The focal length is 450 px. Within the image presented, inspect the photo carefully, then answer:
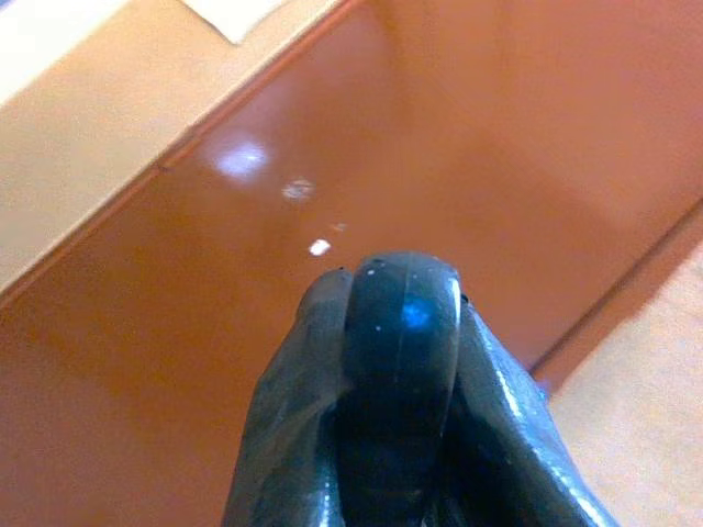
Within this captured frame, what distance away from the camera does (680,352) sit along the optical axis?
2.256 ft

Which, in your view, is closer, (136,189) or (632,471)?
(632,471)

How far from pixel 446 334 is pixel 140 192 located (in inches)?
36.14

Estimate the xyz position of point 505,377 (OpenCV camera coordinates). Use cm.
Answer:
(2.2, 1.7, 6.2)

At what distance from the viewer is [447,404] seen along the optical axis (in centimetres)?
6.1

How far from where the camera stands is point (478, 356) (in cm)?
6.4

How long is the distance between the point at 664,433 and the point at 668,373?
0.09m

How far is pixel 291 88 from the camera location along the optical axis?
2.836ft

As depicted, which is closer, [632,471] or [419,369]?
[419,369]

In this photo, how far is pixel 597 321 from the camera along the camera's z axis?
2.367 ft

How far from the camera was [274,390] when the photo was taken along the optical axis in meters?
0.07

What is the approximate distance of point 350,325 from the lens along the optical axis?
0.06 meters

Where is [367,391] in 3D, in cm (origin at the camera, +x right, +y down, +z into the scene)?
(0.2, 1.8, 5.9)

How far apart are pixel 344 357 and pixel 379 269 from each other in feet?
0.05

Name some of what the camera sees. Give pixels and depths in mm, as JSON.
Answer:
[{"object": "dustpan handle", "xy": [401, 318], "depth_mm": 60}]

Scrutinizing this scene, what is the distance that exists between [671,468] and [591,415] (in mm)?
118

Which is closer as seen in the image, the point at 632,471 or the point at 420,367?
the point at 420,367

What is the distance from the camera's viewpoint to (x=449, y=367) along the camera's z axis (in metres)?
0.06
